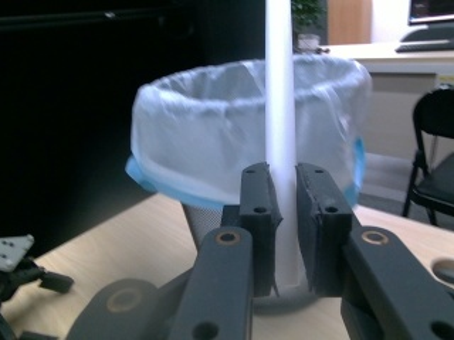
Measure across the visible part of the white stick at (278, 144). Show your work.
Real size ≈ 1.1 cm
Edges: (265, 145), (294, 144)
Size in pixels = sqrt((294 - 265)^2 + (145 - 144)^2) = 29 px
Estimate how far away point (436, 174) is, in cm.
106.0
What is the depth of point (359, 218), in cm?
51.9
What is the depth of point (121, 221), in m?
0.607
